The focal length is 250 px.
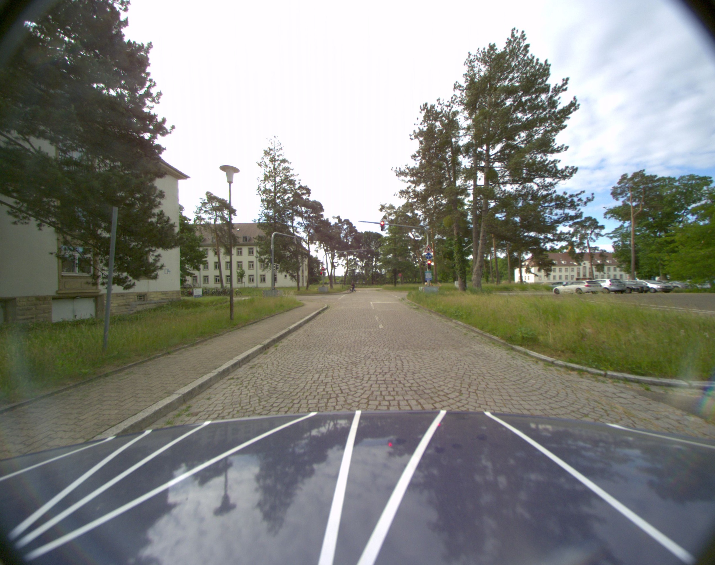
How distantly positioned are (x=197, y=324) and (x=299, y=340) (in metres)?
3.43

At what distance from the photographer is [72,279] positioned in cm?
1497

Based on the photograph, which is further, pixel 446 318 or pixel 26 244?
pixel 26 244

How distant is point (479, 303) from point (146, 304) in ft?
78.6

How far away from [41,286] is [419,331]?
19947 millimetres

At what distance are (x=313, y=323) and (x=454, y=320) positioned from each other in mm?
6098

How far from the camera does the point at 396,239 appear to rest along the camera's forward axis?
54986 mm

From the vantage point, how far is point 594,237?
77966 mm

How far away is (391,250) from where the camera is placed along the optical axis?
5336cm

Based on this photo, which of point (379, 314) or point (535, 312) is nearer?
point (535, 312)

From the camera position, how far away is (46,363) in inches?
155

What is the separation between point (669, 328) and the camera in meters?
5.71

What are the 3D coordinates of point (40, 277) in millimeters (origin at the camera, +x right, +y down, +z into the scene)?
(-17153, -393, 13537)

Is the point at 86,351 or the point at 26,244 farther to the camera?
the point at 26,244

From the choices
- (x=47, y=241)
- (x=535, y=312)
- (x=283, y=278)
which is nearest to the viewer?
(x=535, y=312)

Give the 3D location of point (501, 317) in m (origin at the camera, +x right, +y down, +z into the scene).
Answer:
(4.39, 0.99, 7.76)

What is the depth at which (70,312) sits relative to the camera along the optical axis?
49.9 ft

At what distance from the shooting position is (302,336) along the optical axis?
28.0 ft

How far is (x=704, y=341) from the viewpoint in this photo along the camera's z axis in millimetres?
5139

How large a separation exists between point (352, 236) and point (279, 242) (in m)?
33.7

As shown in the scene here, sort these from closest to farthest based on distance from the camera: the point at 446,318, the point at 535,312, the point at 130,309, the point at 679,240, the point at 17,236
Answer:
1. the point at 535,312
2. the point at 446,318
3. the point at 17,236
4. the point at 130,309
5. the point at 679,240

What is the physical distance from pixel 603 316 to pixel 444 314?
225 inches

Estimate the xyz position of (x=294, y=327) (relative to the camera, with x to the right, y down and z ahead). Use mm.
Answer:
(-2431, 1581, 9422)
